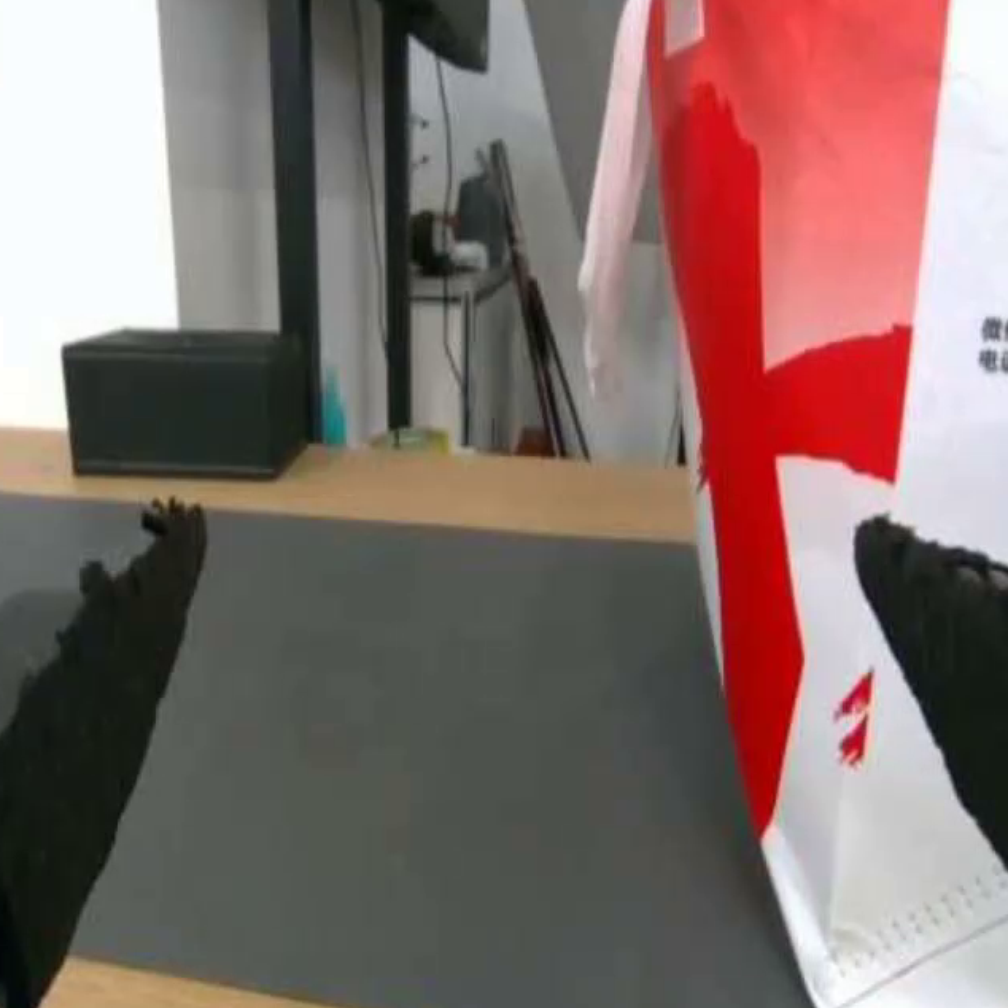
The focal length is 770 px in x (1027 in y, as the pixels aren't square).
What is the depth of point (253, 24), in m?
1.003
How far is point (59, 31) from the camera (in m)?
0.822
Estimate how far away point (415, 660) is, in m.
0.464
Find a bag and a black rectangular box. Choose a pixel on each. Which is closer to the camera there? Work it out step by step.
Bag: at (946, 204), depth ≈ 19.9 cm
Black rectangular box: at (167, 403), depth ≈ 72.8 cm
Comparison: 19.9 < 72.8
Closer to the camera: bag
